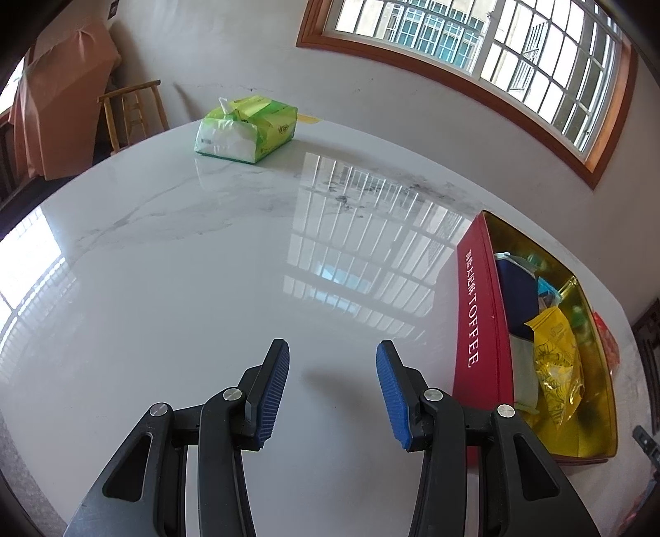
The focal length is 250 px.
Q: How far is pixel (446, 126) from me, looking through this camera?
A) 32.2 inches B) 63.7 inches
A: A)
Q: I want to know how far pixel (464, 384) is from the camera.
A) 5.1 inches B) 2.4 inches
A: A)
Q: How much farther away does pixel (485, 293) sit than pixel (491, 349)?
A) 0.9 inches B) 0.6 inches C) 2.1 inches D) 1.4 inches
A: D)
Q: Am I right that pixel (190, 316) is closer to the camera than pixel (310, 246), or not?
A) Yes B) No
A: A)
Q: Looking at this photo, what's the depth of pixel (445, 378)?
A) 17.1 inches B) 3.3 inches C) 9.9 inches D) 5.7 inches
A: D)
